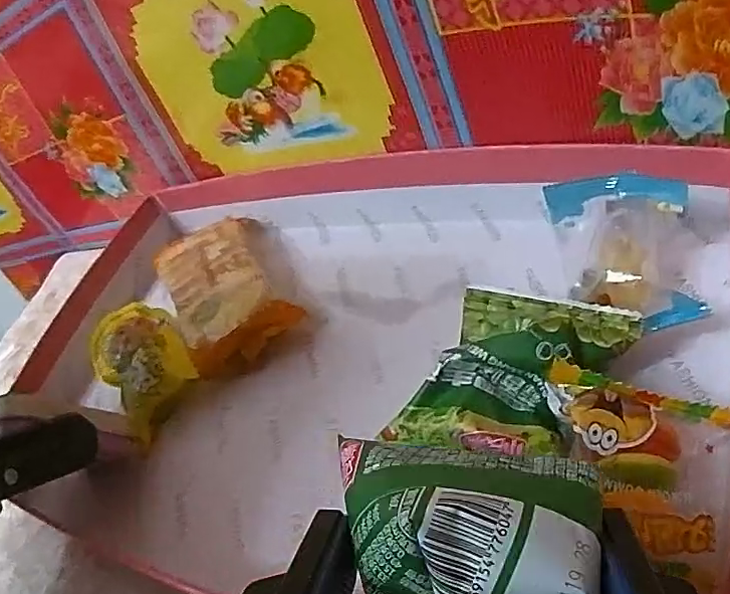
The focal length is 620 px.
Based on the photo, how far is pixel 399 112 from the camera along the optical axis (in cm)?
23.2

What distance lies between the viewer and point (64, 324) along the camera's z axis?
0.28 m

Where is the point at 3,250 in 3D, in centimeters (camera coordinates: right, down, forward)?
(-30.0, -4.5, 44.6)

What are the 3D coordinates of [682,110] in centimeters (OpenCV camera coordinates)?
(10.3, -6.6, 18.2)

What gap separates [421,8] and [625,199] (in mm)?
94

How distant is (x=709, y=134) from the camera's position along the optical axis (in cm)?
18.3

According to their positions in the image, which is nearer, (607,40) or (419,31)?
(607,40)

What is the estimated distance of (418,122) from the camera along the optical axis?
232 mm

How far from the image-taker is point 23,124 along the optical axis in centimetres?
31.4

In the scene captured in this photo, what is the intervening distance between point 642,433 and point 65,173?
340 mm

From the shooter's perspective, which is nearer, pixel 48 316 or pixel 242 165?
pixel 242 165

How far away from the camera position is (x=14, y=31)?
262 millimetres

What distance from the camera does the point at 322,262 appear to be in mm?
265

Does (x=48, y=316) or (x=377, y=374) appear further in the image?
(x=48, y=316)

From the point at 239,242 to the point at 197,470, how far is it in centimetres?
9.9

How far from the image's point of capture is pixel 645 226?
179mm
